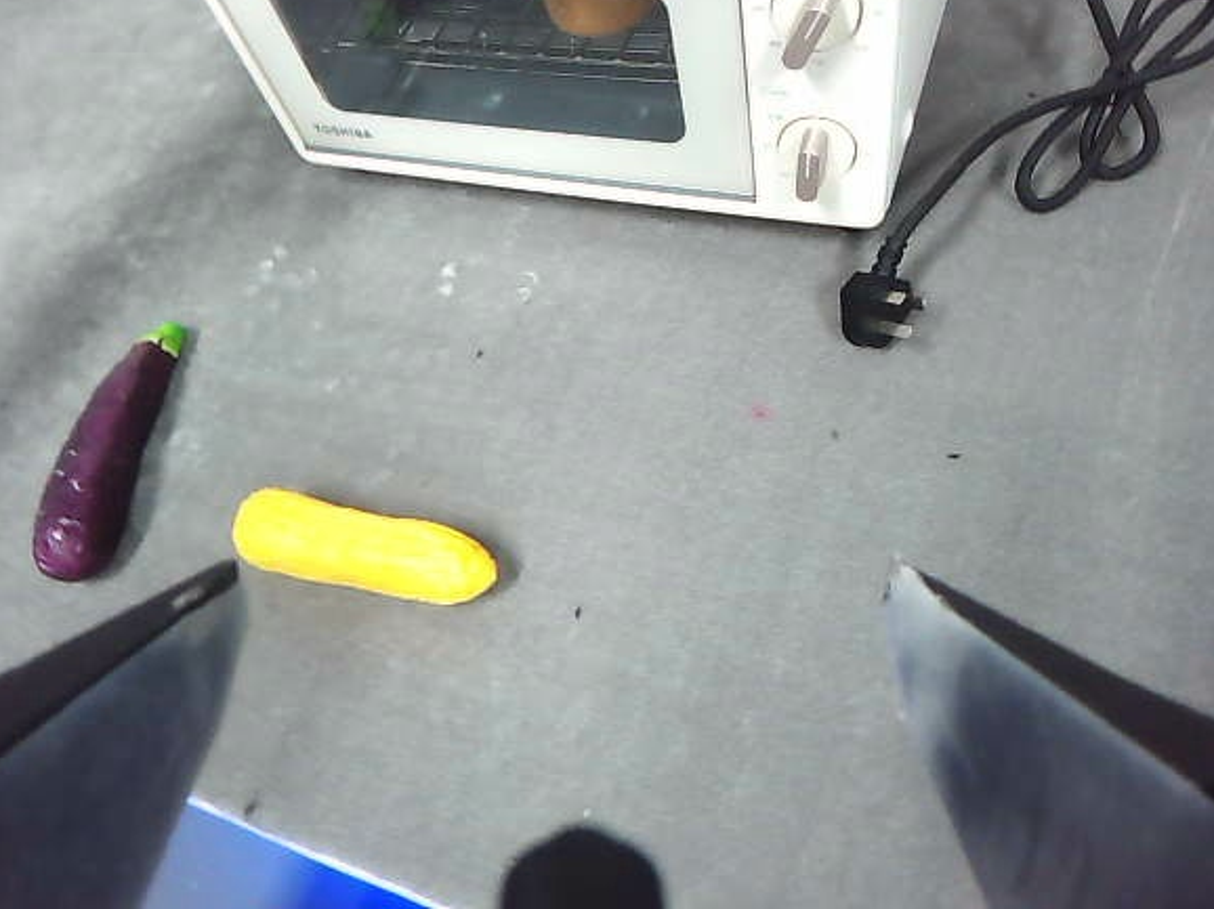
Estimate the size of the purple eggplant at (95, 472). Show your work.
True span ≈ 14.1 cm
Endpoints: (62, 578), (138, 340)
Span in the image = √((138 − 62)² + (578 − 340)²) = 250 px
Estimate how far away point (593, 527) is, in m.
0.447
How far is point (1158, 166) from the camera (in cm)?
49.0
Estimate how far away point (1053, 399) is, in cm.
43.3
